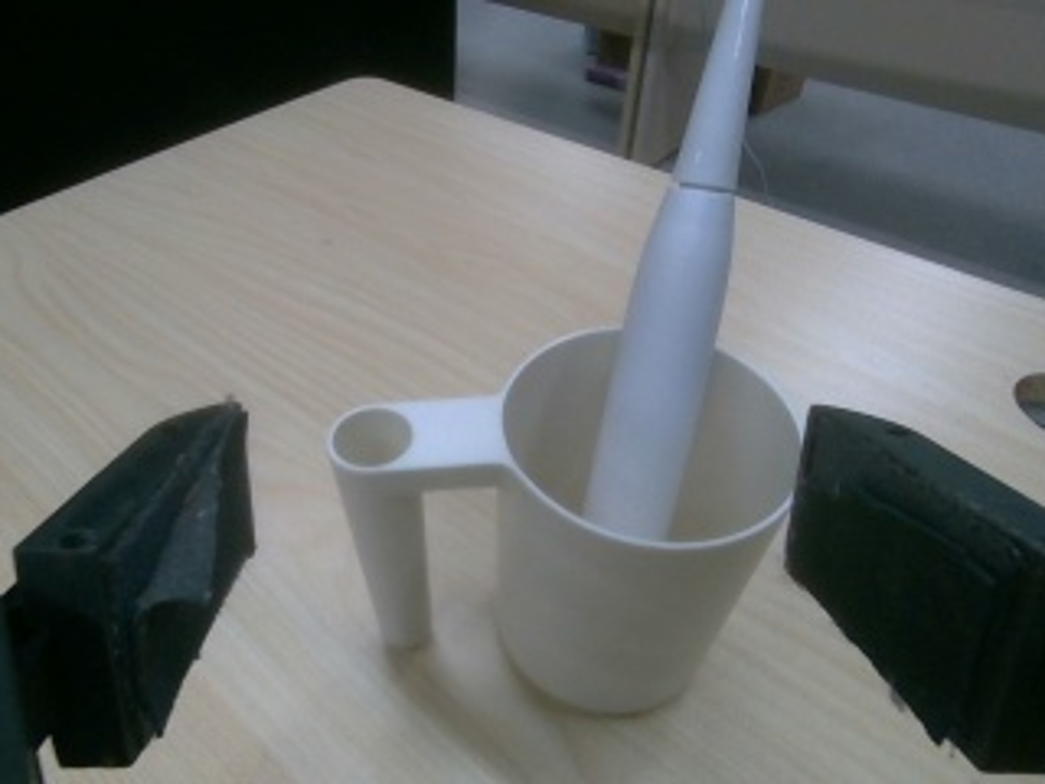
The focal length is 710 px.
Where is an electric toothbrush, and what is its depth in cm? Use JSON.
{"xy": [677, 276], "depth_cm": 17.3}
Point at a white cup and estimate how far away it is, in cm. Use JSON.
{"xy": [635, 550], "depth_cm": 15.1}
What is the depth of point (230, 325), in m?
0.365
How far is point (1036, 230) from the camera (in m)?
1.684
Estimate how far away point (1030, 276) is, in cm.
155.1
